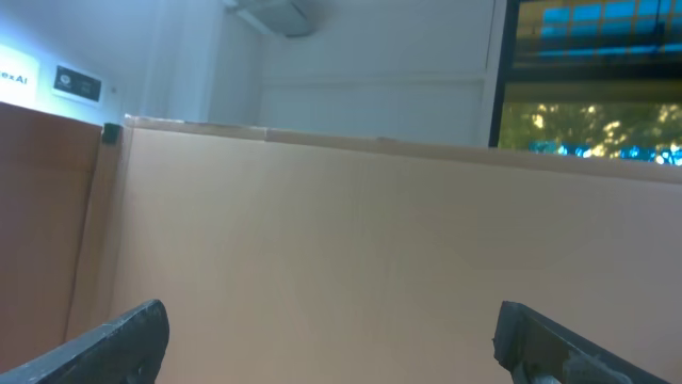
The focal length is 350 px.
Q: Give me the range from the camera to the surface at (x=175, y=37). [metres] A rough figure will do.
A: 2.5 metres
Q: Depth reading at the surface at (x=255, y=35)? [metres] A rough figure will do.
A: 2.8 metres
Q: how far the surface at (x=678, y=281) from the surface at (x=255, y=35)
[metres] A rough figure will do.
A: 2.9 metres
